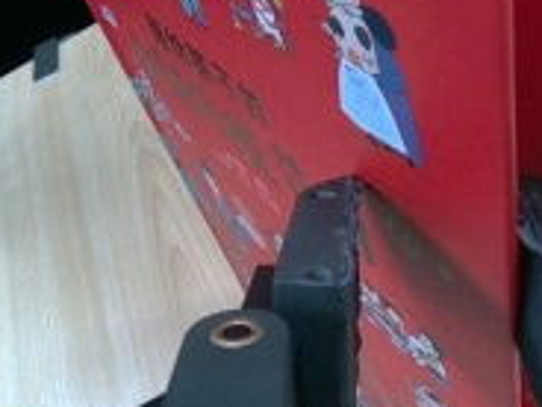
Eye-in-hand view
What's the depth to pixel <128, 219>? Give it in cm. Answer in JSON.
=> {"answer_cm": 39.7}
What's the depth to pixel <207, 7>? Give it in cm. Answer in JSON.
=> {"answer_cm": 13.9}
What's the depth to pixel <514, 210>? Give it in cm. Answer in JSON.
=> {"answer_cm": 7.1}
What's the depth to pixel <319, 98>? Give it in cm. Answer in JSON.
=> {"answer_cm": 11.7}
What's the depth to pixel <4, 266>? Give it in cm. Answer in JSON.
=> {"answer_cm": 42.2}
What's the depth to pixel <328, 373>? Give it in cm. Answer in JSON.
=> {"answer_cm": 7.6}
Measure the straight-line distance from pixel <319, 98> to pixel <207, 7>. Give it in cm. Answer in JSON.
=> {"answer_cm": 3.8}
